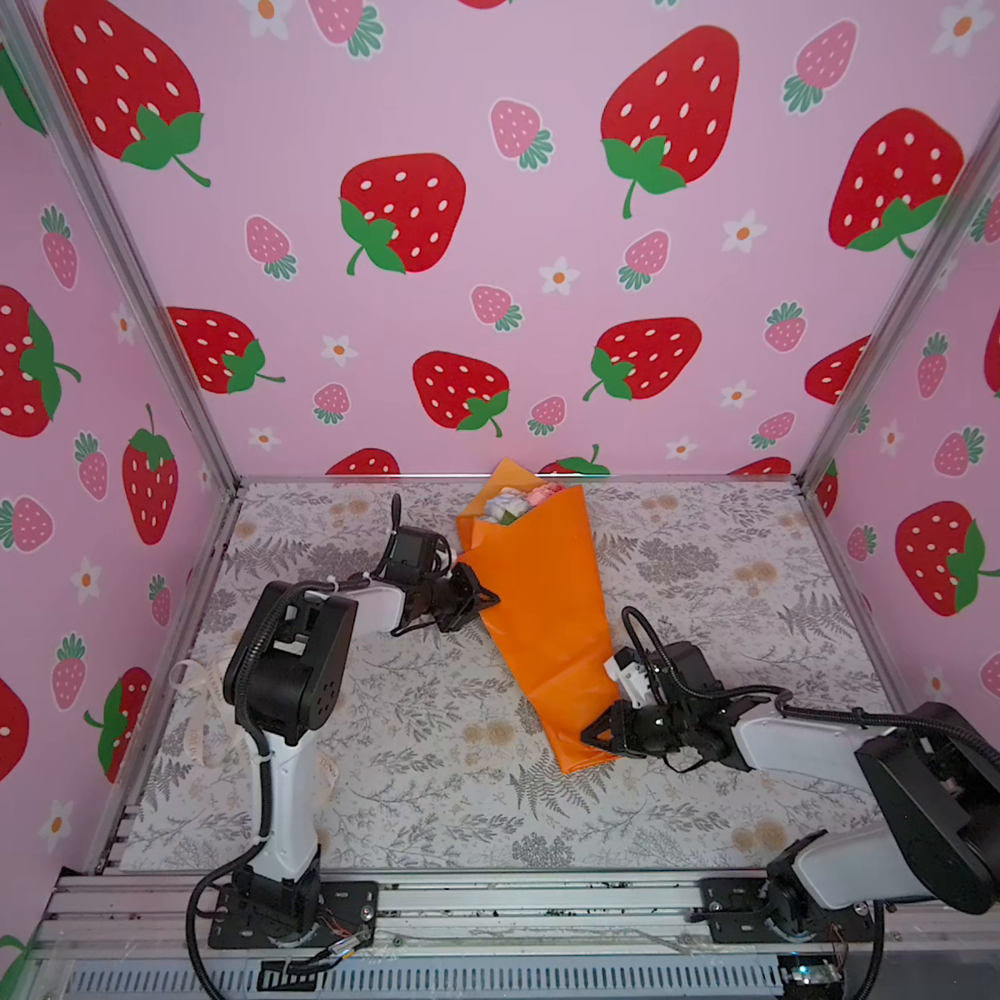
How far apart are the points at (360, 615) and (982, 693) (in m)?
0.838
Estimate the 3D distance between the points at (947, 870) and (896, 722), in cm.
11.0
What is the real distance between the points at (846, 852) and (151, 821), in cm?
84.1
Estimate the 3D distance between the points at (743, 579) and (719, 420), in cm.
31.6
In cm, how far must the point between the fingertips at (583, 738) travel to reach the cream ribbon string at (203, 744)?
54.3
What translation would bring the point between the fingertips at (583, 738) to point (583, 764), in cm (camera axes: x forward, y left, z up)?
-1.4, 0.2, -3.2
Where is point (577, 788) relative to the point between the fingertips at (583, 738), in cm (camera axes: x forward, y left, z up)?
-3.0, 1.4, -6.0
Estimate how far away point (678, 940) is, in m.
0.743
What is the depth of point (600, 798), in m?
0.847
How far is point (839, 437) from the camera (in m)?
1.169
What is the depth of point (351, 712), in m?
0.925
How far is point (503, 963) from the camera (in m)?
0.725
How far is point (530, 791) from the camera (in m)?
0.854
